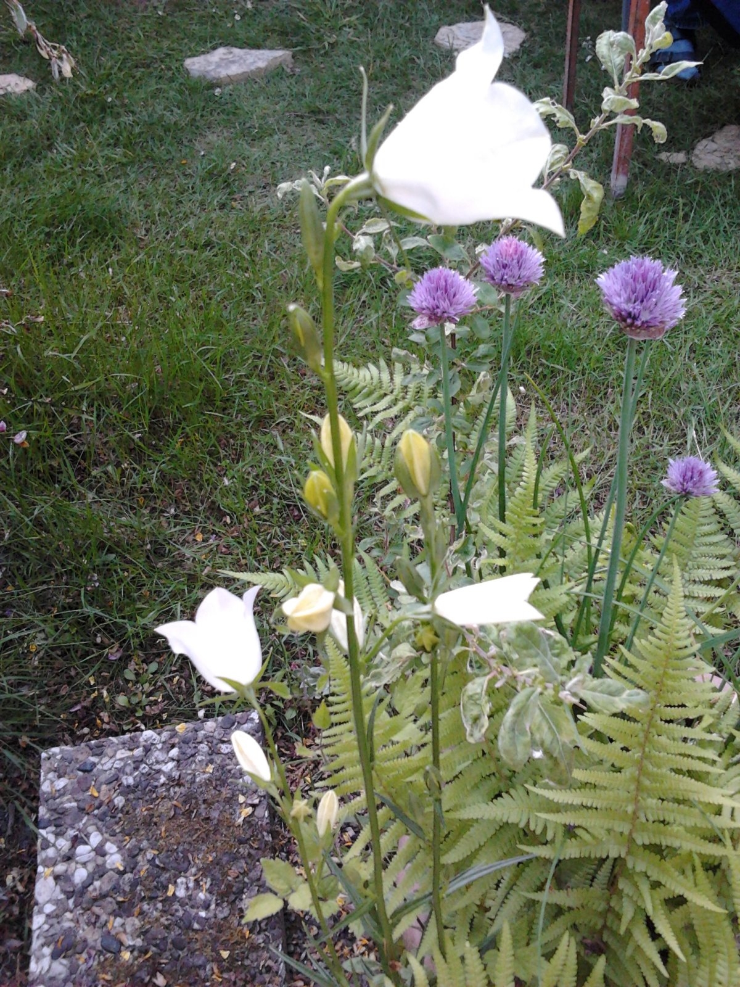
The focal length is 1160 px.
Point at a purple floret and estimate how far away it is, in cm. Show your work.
Pixel: (642, 297)
Opposite edges: (610, 268), (673, 326)
Size in the image = √((673 - 610)² + (326 - 268)²) = 86 px
Actual size ≈ 3.6 cm
Depth = focal length × actual size / size in the image = 1160 × 3.6 / 86 = 48.6 cm
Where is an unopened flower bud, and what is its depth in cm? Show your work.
Pixel: (312, 230)
Opposite edges: (304, 181), (320, 287)
Size in the image = √((320 - 304)² + (287 - 181)²) = 107 px
Actual size ≈ 3.0 cm
Depth = focal length × actual size / size in the image = 1160 × 3.0 / 107 = 32.5 cm
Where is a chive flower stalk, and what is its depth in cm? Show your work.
Pixel: (639, 319)
Opposite edges: (600, 674), (644, 260)
Size in the image = √((644 - 600)² + (674 - 260)²) = 416 px
Actual size ≈ 17.3 cm
Depth = focal length × actual size / size in the image = 1160 × 17.3 / 416 = 48.2 cm
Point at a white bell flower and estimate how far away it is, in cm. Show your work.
Pixel: (470, 148)
Opposite edges: (452, 225), (489, 10)
Size in the image = √((489 - 452)² + (225 - 10)²) = 218 px
Actual size ≈ 5.9 cm
Depth = focal length × actual size / size in the image = 1160 × 5.9 / 218 = 31.4 cm
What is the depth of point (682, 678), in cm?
50.1
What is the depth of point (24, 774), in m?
0.70
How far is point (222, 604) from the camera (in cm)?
38.9
